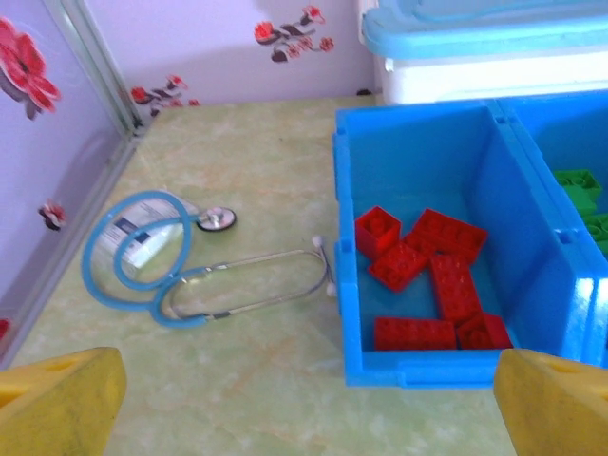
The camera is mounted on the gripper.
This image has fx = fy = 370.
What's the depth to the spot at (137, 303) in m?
0.370 m
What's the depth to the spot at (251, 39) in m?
0.550 m
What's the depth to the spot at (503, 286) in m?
0.323 m
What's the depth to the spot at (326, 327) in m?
0.340 m
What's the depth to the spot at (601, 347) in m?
0.234 m
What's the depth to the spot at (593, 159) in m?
0.383 m
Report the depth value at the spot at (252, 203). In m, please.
0.457 m
